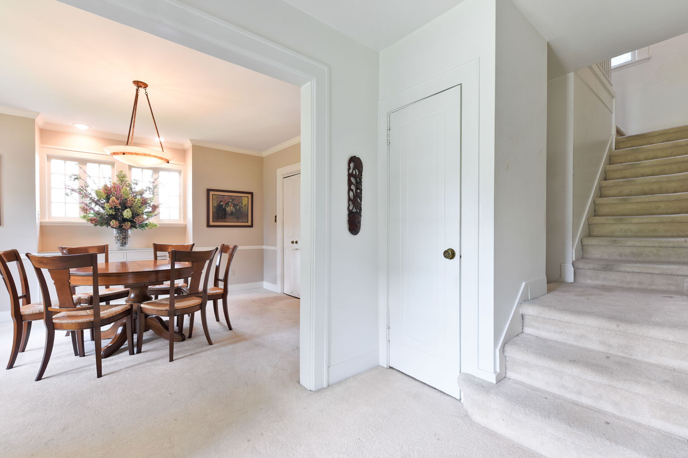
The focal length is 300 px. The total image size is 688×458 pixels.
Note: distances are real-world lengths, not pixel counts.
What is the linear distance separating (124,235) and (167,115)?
5.48 feet

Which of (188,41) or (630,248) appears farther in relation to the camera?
(630,248)

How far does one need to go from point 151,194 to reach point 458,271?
479cm

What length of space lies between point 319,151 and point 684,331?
7.69ft

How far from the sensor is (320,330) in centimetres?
219

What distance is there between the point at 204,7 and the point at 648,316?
317 cm

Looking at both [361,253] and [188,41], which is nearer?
[188,41]

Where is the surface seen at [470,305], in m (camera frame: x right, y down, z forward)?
(0.82, 0.49, 1.98)

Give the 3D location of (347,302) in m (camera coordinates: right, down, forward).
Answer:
(0.02, 0.57, 2.35)

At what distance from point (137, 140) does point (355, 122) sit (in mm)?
4335

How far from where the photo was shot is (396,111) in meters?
2.45

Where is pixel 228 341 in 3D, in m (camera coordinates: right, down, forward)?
(-1.19, 1.16, 3.13)

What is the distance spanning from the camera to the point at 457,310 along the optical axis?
2047mm

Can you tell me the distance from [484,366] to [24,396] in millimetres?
3068

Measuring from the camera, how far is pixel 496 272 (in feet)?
6.21

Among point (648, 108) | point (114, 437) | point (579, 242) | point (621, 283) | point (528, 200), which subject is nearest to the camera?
point (114, 437)

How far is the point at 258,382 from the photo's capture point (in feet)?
7.54

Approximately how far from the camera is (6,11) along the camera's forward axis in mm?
2125

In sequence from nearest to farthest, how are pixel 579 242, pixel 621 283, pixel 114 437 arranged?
pixel 114 437
pixel 621 283
pixel 579 242

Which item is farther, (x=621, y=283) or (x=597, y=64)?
(x=597, y=64)

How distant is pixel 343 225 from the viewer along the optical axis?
7.66ft

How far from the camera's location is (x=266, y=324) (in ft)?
12.1

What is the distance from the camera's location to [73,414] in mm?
1889
